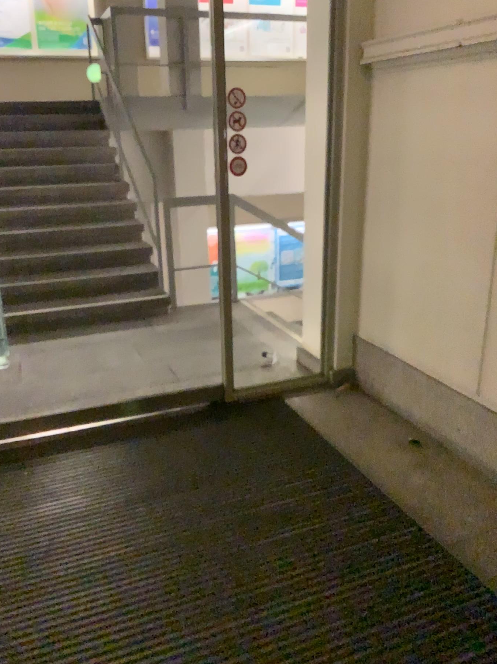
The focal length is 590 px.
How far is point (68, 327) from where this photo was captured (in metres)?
4.72

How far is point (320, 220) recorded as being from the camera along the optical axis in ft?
10.9

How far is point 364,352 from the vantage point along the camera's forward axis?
11.2 ft

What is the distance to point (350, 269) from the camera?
3.32 meters

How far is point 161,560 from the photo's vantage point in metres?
2.11

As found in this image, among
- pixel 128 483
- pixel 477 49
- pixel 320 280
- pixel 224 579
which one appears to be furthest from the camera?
pixel 320 280

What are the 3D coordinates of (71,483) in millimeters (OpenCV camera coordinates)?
(-776, 663, 2577)

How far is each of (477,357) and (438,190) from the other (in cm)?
76

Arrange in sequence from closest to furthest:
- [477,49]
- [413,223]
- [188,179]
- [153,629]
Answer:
[153,629] < [477,49] < [413,223] < [188,179]

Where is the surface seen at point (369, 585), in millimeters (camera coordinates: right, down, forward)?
(404, 842, 1976)

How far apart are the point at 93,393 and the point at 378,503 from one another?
1.81m

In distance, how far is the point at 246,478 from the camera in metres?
2.61

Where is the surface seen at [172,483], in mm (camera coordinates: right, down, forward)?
(-331, 661, 2572)

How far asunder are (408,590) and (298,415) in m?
1.31

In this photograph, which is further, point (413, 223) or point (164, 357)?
point (164, 357)

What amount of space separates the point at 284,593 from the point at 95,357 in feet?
8.25

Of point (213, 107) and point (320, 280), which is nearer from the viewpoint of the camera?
point (213, 107)

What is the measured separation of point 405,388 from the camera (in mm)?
3066

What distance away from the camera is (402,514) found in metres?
2.34

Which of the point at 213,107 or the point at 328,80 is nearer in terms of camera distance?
the point at 213,107

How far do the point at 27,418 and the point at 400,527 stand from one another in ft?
6.37

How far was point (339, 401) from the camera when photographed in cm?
334

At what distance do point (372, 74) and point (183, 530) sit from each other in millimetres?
2330
